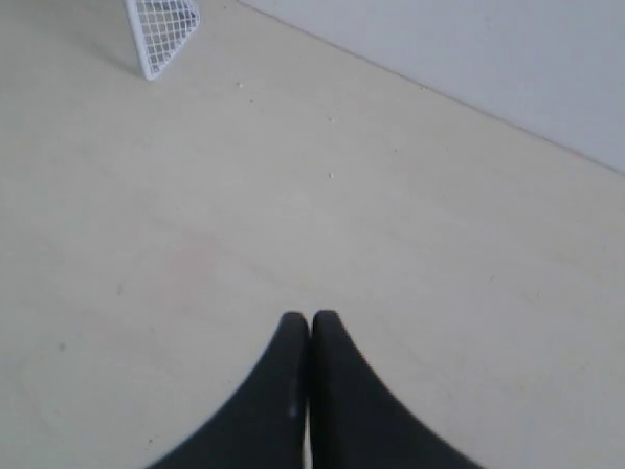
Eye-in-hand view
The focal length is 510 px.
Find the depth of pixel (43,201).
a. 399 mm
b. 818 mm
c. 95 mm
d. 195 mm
a

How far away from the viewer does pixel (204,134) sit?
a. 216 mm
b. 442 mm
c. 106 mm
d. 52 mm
b

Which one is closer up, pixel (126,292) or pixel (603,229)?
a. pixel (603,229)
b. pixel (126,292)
b

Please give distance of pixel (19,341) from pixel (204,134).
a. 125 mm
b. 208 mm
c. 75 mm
b

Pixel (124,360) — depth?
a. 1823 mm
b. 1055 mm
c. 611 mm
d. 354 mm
d

